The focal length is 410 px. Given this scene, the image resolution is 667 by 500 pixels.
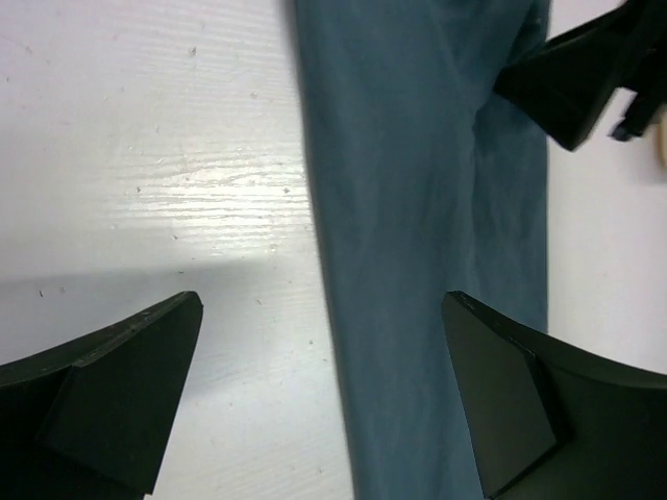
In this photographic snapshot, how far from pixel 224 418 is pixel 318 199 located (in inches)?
5.20

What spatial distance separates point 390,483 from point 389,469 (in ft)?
0.040

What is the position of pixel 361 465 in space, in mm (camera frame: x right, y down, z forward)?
(17, 141, 272)

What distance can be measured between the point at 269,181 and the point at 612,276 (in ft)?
1.295

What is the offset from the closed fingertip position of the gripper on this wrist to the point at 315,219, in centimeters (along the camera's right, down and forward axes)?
(-0.6, -3.8, 8.8)

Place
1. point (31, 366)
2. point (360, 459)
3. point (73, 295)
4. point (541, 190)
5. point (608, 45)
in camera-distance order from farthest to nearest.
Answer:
point (541, 190) > point (360, 459) > point (608, 45) > point (73, 295) > point (31, 366)

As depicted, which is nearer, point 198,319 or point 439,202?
point 198,319

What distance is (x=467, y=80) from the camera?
265 millimetres

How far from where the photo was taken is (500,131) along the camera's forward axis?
29.9cm

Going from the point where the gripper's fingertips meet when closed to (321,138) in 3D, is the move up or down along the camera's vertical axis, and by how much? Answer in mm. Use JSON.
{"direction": "up", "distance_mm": 82}

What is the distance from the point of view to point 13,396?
0.065 meters

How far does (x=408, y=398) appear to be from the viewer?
28.3 centimetres

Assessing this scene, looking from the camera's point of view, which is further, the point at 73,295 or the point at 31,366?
the point at 73,295

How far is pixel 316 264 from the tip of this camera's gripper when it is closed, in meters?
0.093

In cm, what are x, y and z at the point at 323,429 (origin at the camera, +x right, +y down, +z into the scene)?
(-0.8, 11.0, 25.7)

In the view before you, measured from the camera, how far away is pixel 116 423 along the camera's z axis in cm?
9.4

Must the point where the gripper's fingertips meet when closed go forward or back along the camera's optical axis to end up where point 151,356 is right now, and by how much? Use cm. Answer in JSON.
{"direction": "back", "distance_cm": 3.7}

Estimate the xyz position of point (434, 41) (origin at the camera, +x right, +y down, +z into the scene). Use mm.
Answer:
(60, -132, 248)

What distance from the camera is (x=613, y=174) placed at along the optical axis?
1.334 ft

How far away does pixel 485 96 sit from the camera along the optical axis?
0.275 metres

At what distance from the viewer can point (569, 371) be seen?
73 millimetres

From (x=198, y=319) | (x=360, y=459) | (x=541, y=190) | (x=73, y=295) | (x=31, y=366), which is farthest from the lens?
(x=541, y=190)

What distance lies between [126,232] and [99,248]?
0.013 meters

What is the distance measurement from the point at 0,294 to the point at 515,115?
1.077 feet

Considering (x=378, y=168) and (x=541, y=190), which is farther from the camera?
(x=541, y=190)

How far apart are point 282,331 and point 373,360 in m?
0.067

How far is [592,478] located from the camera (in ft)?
0.222
